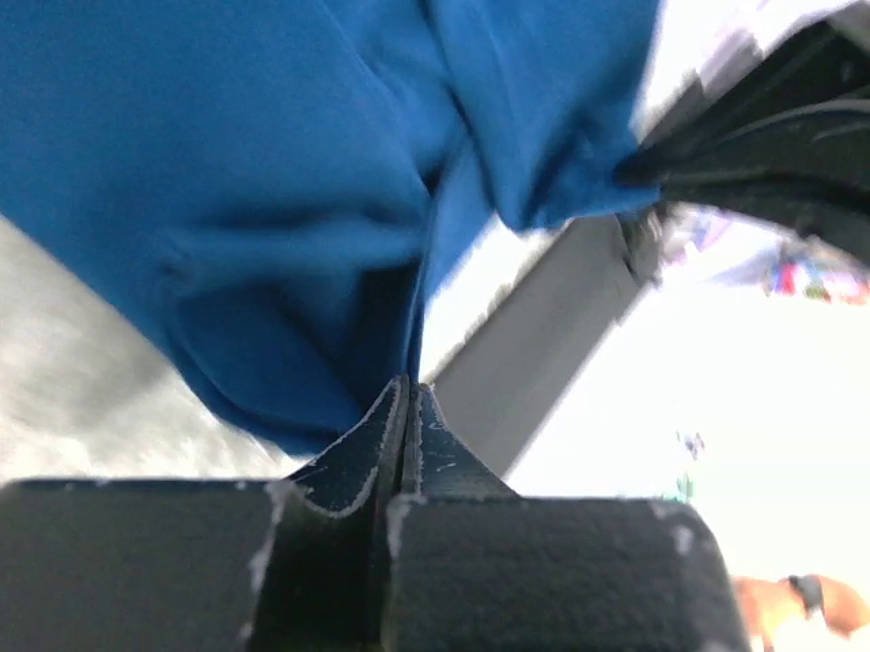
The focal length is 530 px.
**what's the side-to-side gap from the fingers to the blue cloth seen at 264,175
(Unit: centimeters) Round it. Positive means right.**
-4

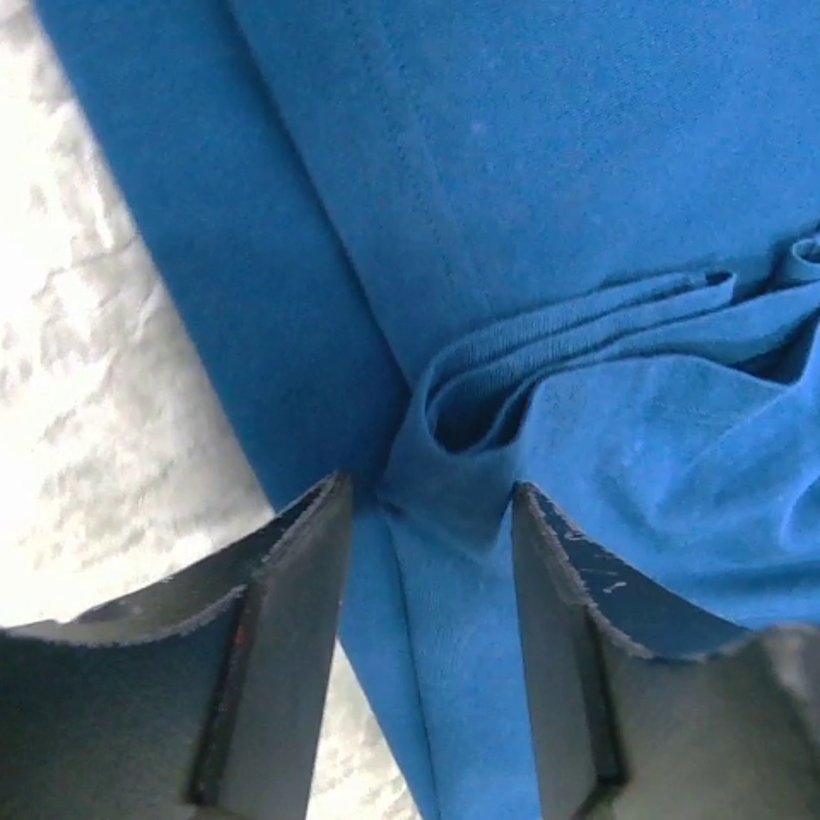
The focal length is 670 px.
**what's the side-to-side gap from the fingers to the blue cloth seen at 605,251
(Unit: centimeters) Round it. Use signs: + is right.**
+4

